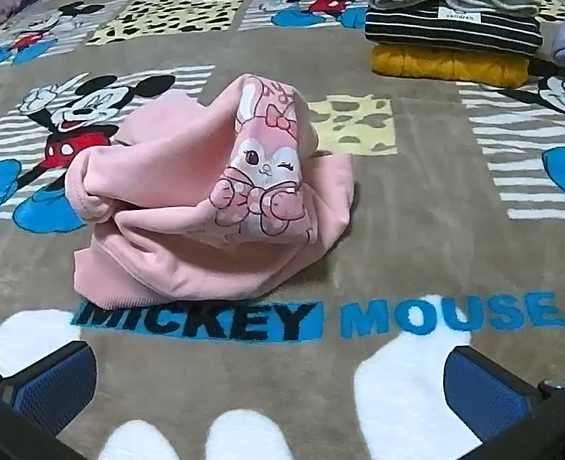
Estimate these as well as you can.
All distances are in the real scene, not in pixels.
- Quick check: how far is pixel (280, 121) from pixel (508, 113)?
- 301 mm
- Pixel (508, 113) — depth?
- 498 mm
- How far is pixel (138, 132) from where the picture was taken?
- 422 mm
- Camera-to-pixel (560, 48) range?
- 523 mm
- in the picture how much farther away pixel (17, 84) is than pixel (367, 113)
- 212 mm
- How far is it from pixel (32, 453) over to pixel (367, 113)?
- 508 mm
